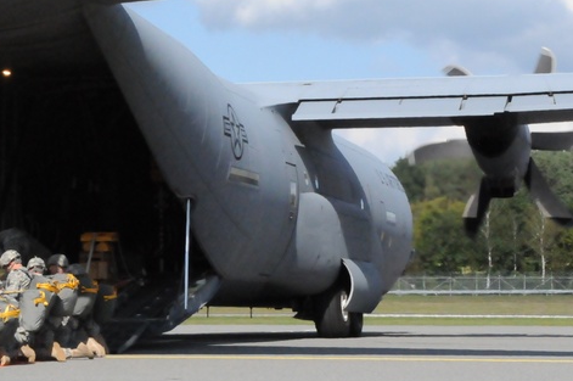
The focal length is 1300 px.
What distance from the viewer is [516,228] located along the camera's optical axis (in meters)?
53.6

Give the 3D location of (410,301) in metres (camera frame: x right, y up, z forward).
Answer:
(4.56, -4.08, 48.91)

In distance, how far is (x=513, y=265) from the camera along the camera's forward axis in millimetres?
55433

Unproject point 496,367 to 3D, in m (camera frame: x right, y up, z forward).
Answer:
(2.28, -1.92, 14.53)

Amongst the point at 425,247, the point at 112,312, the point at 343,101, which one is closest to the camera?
the point at 112,312

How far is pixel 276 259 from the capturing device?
61.3ft

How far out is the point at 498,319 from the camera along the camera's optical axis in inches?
1376

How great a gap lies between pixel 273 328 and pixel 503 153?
953 centimetres

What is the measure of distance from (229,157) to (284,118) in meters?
3.33

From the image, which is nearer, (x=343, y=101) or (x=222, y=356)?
(x=222, y=356)

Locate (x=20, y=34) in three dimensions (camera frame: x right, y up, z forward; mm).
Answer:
(-3077, 1798, 14772)

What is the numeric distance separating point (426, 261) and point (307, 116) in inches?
1430

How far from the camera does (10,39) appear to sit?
15019mm

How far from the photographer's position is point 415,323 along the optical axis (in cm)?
3101

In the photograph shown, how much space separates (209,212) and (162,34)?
2.38 metres

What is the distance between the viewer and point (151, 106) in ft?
49.7

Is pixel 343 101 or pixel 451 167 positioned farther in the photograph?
pixel 451 167

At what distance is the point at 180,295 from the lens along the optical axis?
56.9 ft

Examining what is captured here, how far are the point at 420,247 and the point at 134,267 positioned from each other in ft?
112

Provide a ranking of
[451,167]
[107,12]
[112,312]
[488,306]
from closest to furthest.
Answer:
[107,12]
[112,312]
[451,167]
[488,306]

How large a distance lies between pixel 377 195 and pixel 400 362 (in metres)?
8.60

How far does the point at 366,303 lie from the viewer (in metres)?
21.4

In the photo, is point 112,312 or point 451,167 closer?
point 112,312
